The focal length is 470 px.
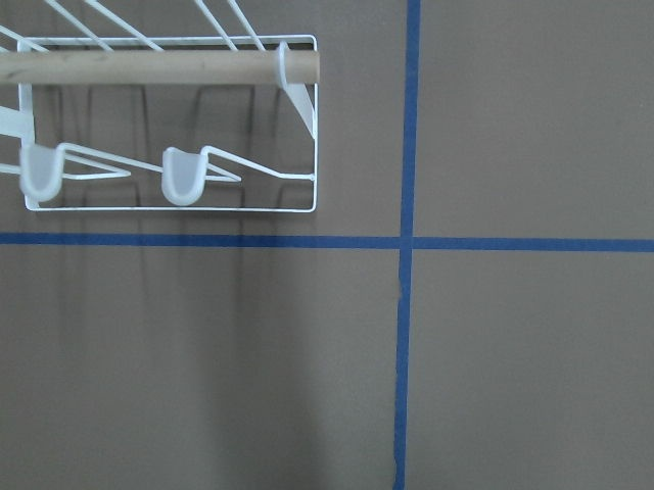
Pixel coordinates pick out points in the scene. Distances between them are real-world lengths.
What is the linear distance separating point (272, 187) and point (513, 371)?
0.241 meters

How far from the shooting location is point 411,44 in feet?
1.166

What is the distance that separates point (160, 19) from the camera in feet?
1.180

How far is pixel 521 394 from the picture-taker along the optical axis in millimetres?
379

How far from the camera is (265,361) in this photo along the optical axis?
386mm

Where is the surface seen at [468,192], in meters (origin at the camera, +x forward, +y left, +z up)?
(0.364, -0.108, 0.039)

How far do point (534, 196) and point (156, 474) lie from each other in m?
0.384

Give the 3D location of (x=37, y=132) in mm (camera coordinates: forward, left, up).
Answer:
(371, 229, 88)

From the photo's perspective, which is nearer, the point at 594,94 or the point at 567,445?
the point at 594,94

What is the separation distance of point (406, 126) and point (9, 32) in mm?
311

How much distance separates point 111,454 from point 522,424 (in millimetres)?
343

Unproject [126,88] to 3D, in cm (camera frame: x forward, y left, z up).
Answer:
(36.5, 15.6, 12.0)

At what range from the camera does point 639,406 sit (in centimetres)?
37.6

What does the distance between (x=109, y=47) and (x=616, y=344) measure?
1.495 ft

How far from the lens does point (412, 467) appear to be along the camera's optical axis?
390 millimetres

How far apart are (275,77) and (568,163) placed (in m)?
0.264

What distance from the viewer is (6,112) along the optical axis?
34.0cm

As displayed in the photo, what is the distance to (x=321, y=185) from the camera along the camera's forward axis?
369 millimetres

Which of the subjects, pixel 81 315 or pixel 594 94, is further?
pixel 81 315

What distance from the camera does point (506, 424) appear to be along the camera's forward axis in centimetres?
38.2
